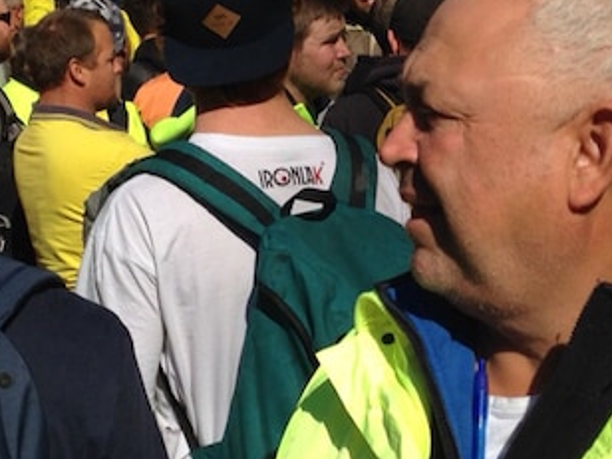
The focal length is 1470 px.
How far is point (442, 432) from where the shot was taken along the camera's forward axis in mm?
1922

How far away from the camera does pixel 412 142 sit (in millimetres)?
2046

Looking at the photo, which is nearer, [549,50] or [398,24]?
[549,50]

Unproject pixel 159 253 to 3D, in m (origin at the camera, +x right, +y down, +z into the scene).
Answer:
(-0.31, 0.05, 3.10)

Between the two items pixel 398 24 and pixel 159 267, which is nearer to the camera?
pixel 159 267

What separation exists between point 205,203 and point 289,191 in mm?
240

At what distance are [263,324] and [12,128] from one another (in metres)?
3.99

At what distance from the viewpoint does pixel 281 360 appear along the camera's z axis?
8.71ft

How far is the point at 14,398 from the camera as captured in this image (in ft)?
6.53

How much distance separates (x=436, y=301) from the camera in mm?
2119

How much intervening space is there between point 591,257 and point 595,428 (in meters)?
0.28

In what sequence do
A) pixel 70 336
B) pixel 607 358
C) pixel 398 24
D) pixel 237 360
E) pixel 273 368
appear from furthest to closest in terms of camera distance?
pixel 398 24 → pixel 237 360 → pixel 273 368 → pixel 70 336 → pixel 607 358

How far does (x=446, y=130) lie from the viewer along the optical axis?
1.98m

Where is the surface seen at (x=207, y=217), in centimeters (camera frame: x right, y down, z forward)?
(-21, -3, 313)

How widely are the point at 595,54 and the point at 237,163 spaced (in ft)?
4.82

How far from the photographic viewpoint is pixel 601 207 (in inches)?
76.4

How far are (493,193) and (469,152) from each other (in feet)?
0.21

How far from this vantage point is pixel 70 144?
474 cm

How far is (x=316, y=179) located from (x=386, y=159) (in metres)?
1.26

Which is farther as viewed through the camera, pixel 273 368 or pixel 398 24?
pixel 398 24

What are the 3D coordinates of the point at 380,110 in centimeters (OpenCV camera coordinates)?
(28, -45, 550)

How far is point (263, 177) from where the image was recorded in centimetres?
325

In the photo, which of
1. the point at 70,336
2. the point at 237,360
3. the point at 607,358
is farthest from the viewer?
the point at 237,360
